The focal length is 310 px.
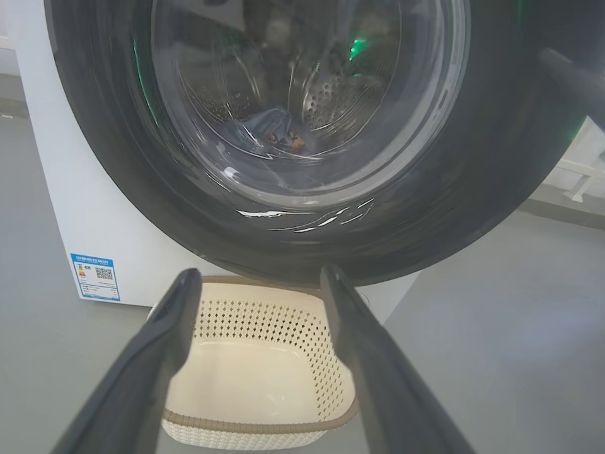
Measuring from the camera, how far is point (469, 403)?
0.582 m

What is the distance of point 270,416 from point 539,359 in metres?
0.622

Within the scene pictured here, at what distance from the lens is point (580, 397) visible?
66.4 centimetres

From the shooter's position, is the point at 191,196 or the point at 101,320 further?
the point at 101,320

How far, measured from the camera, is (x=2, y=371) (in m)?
0.395

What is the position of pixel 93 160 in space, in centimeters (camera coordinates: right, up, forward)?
(-25.6, 8.2, 35.0)

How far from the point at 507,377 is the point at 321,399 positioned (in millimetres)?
421

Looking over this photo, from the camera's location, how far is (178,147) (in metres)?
0.352

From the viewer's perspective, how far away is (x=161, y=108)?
1.080ft

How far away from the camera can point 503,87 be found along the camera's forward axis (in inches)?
11.81

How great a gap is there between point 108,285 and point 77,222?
133mm

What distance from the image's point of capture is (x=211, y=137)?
1.226 feet

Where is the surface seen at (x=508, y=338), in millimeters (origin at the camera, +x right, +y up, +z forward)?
(471, -256, 749)

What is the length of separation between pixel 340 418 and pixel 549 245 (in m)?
1.215

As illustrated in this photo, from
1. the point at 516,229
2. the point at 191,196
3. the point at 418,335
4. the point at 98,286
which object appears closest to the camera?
the point at 191,196

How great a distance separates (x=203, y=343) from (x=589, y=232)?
1667mm

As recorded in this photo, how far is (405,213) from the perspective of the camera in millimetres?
382

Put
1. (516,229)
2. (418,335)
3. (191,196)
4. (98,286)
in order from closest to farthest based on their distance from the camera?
(191,196)
(98,286)
(418,335)
(516,229)

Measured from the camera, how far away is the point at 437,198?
0.367 metres

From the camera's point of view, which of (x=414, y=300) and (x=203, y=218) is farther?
(x=414, y=300)

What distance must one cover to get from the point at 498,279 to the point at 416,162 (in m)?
0.753

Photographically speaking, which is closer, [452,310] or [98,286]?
[98,286]

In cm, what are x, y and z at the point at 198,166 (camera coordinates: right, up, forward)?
(-12.9, 7.5, 36.9)
